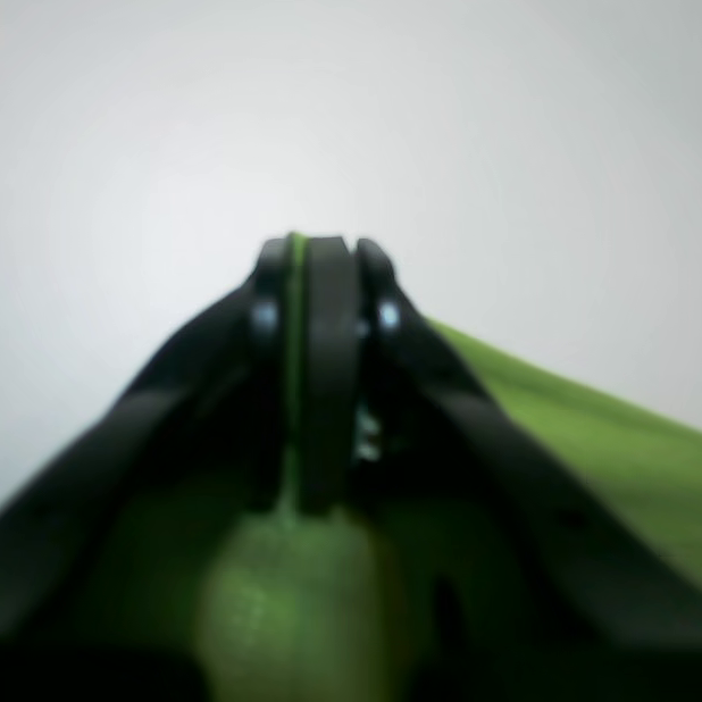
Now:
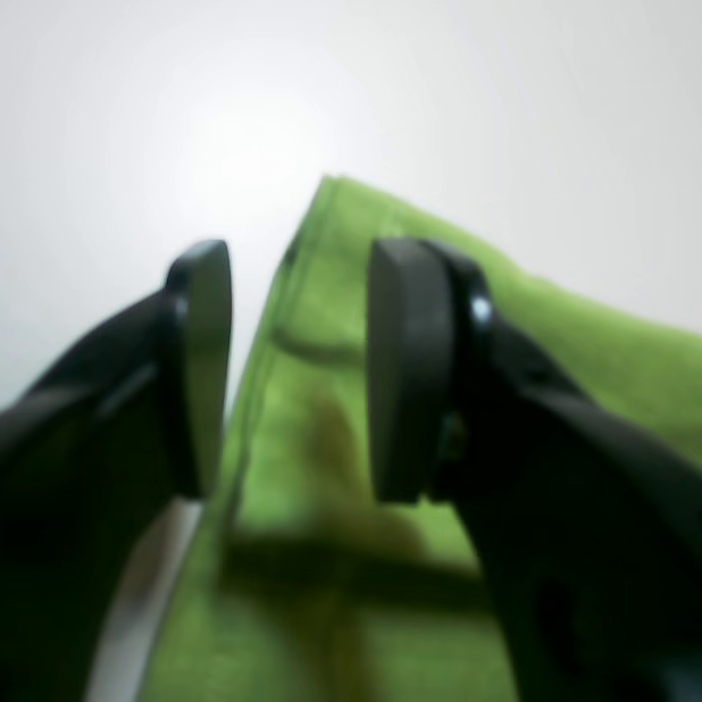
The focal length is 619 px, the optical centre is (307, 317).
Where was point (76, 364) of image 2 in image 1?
on the gripper
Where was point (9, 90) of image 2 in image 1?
out of view
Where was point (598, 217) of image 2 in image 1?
out of view
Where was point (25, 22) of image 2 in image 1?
out of view
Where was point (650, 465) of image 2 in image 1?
on the gripper
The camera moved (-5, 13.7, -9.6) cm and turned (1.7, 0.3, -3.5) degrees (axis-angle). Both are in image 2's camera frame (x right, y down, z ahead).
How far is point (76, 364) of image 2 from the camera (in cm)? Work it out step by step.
In image 1: it moves with the camera, so can't triangulate
Depth: about 8.4 cm
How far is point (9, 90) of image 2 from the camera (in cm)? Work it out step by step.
In image 1: out of view, so can't triangulate
Depth: about 17.6 cm
